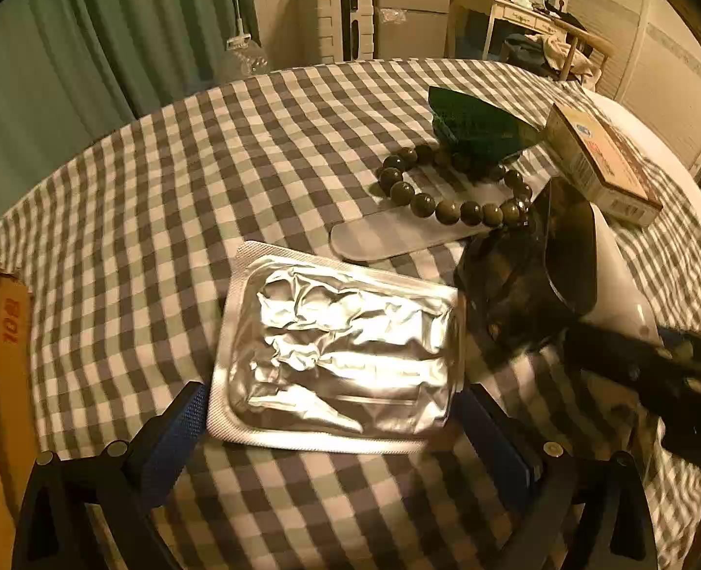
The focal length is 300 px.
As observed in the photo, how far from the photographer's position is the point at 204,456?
0.088 m

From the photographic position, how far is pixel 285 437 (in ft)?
0.301

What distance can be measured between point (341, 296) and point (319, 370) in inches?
1.13

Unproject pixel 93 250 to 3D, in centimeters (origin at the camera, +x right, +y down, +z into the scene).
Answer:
(-14.7, -2.2, 12.5)

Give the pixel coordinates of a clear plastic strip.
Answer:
(395, 237)

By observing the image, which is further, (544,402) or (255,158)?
(255,158)

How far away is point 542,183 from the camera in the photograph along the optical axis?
159mm

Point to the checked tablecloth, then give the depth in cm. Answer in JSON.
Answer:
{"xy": [175, 200], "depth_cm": 13.9}

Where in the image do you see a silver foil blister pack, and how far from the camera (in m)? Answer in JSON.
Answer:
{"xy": [341, 352], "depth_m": 0.104}

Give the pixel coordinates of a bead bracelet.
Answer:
[443, 195]

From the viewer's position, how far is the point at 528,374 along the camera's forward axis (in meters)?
0.105

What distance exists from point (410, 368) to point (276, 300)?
2.18 inches

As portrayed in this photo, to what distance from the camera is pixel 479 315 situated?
0.115 m

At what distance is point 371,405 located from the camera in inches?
3.88

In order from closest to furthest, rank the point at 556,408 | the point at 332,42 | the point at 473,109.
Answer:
the point at 556,408
the point at 473,109
the point at 332,42

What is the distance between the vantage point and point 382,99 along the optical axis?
0.184 metres

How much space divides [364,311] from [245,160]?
0.109 meters

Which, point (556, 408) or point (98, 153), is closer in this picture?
point (556, 408)

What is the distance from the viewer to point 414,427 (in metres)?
0.097

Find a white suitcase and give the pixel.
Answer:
(336, 20)

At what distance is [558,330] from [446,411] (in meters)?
0.051

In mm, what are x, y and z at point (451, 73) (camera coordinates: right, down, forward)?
(93, -191, 210)
